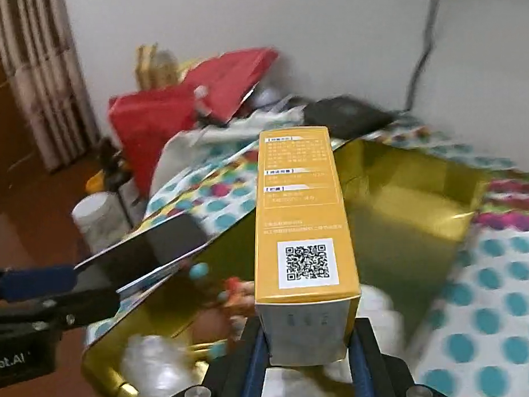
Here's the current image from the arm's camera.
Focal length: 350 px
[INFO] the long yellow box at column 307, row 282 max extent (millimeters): 92
